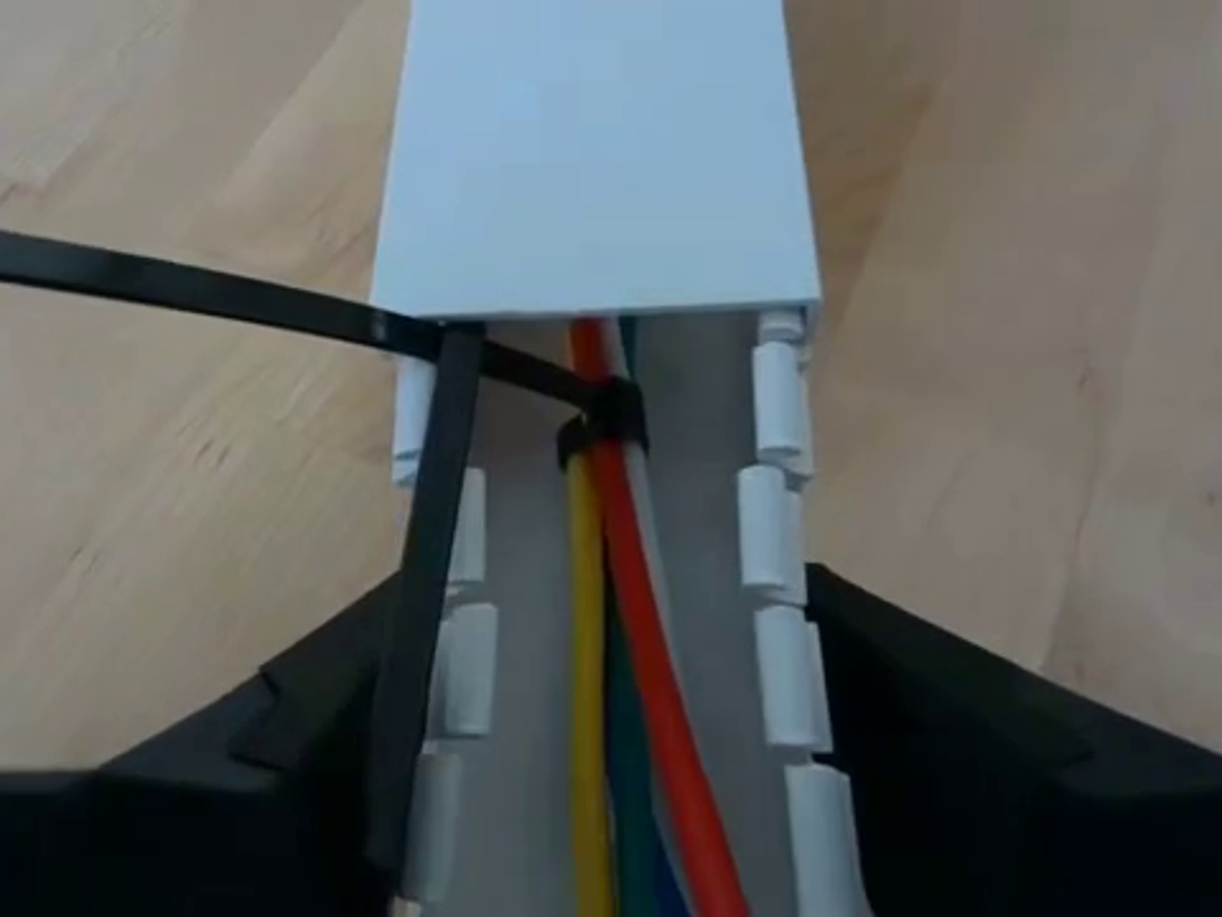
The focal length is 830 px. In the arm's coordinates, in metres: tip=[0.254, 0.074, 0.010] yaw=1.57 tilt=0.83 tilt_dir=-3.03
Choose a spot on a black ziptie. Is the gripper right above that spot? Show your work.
Black ziptie: at (426, 612)
Spot straight below the gripper: (622, 610)
Error right in the image ~ -0.017 m
Error up in the image ~ -0.011 m
Image right, in the arm's axes = (cos(yaw), sin(yaw)) = (cos(1.57), sin(1.57)) = (0.001, 1.000)
Image up, in the arm's axes = (-sin(yaw), cos(yaw)) = (-1.000, 0.001)
Move = error right * image right + error up * image up = -0.017 * (0.001, 1.000) + (-0.011) * (-1.000, 0.001) = (0.011, -0.017) m
New position = tip + move = (0.254, 0.074) + (0.011, -0.017) = (0.265, 0.057) m
Distance to move = sqrt(0.011**2 + (-0.017)**2) = 0.02025 m
Lined up (within 0.02 m)? 0.02025 >= 0.02, so no
